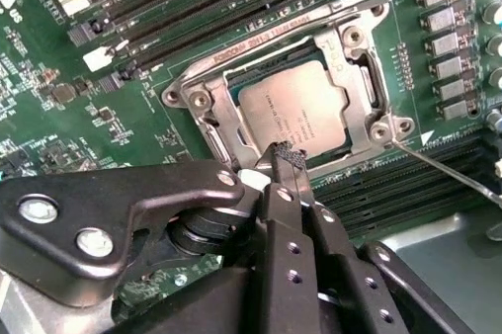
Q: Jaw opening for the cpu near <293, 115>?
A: 0.044 m.
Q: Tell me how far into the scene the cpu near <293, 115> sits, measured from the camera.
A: 0.173 m.
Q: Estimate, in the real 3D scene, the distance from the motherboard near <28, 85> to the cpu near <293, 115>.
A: 0.120 m.
